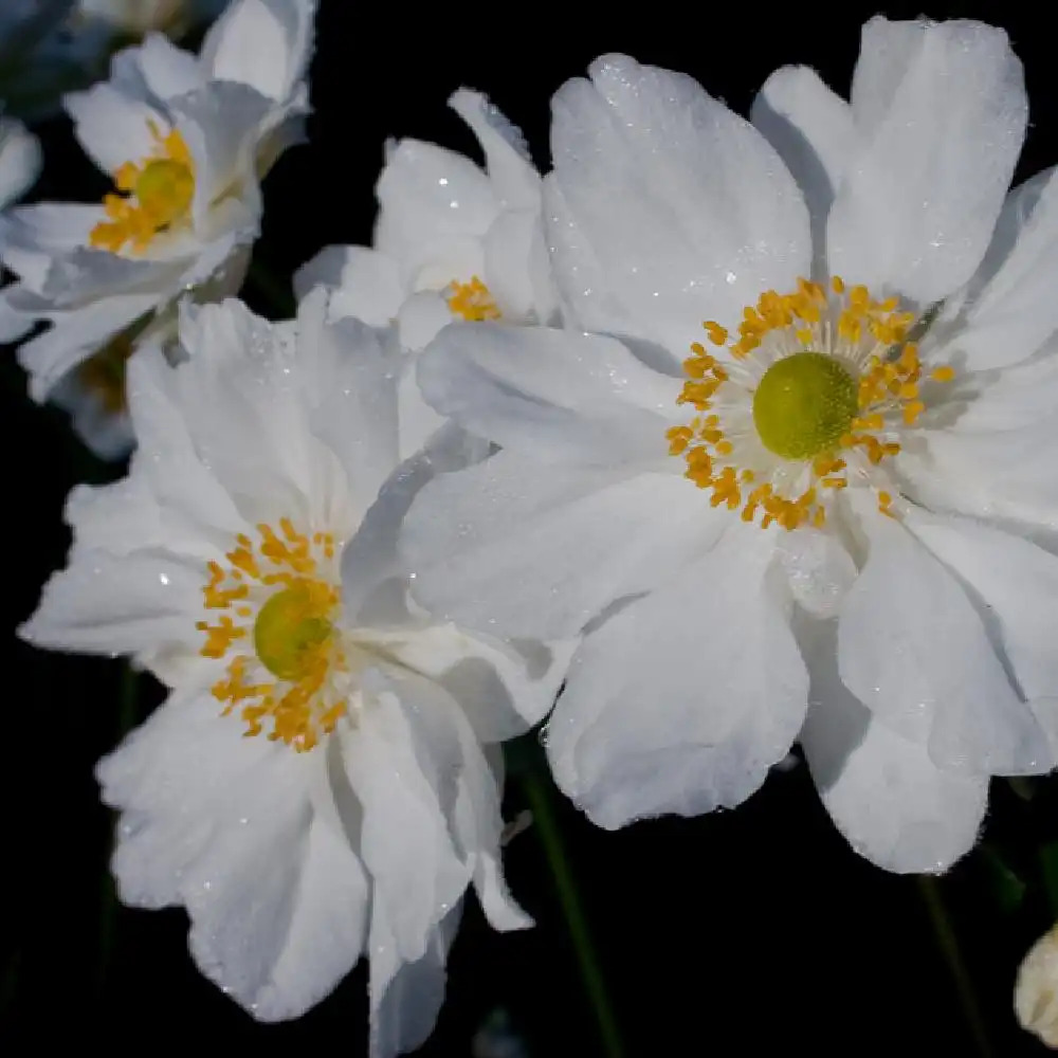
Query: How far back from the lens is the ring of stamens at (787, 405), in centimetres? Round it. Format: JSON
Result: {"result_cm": 20}
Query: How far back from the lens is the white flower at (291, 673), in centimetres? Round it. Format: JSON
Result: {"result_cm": 21}
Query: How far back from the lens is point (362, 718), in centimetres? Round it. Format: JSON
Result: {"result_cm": 21}
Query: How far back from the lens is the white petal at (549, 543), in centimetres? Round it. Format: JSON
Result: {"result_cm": 19}
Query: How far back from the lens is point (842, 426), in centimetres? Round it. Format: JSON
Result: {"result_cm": 20}
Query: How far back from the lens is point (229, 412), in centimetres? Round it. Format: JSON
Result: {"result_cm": 21}
